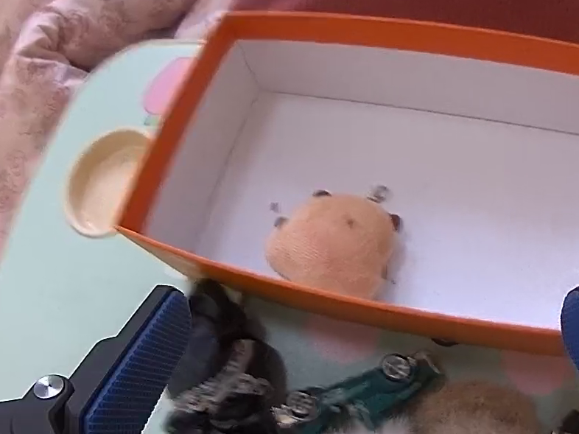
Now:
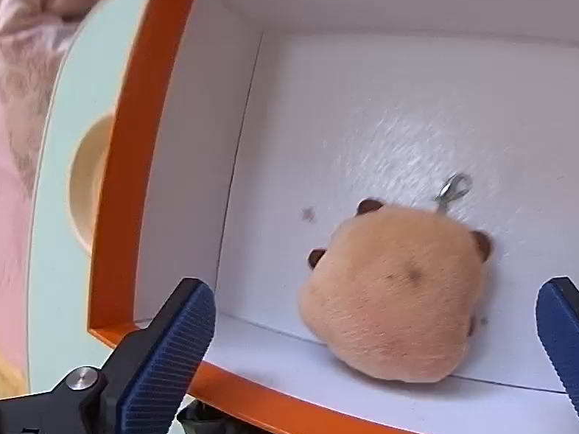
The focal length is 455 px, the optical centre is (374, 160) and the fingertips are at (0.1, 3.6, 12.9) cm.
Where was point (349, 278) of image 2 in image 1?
[306, 222]
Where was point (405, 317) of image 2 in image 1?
[341, 242]
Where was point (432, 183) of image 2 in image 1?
[363, 189]
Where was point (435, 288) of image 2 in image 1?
[363, 231]
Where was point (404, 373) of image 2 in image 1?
[338, 287]
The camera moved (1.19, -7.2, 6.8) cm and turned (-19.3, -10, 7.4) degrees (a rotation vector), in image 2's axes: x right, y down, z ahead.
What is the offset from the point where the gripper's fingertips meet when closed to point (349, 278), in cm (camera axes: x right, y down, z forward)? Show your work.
In image 1: (306, 222)
Lens distortion: small
Without the rotation = (306, 222) rotated by (19.3, 10, -7.4) degrees = (385, 70)
Parallax in y = 70 - 278 = -208 px
Pixels from centre = 70 - 160 = -90 px
Depth = (focal length * move down - pixels from centre * move ahead) / parallax = (455 * (-7.2) - (-90) * 6.8) / (-208) = (-3276 - (-612)) / (-208) = -2664 / (-208) = 12.8 cm
Right of the camera = (x - centre x) * depth / focal length = (349 - 374) * 12.8 / 455 = -0.7 cm
Down from the camera = (y - centre y) * depth / focal length = (278 - 160) * 12.8 / 455 = 3.3 cm
Offset = (right, down, depth) - fingertips = (-0.7, 3.3, 12.8) - (0.1, 3.6, 12.9) = (-0.8, -0.3, -0.1) cm
If I closed now, would that point be between the fingertips? yes
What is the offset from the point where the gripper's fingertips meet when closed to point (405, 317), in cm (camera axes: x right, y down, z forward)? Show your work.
In image 1: (341, 242)
Lens distortion: small
Without the rotation = (341, 242) rotated by (19.3, 10, -7.4) degrees = (422, 86)
Parallax in y = 86 - 317 = -231 px
Pixels from centre = 86 - 160 = -74 px
Depth = (focal length * move down - pixels from centre * move ahead) / parallax = (455 * (-7.2) - (-74) * 6.8) / (-231) = (-3276 - (-503.2)) / (-231) = -2772.8 / (-231) = 12.0 cm
Right of the camera ≈ 0.9 cm
Down from the camera ≈ 4.3 cm
Offset = (right, down, depth) - fingertips = (0.9, 4.3, 12.0) - (0.1, 3.6, 12.9) = (0.8, 0.7, -0.9) cm
If I closed now, would that point be between the fingertips? yes
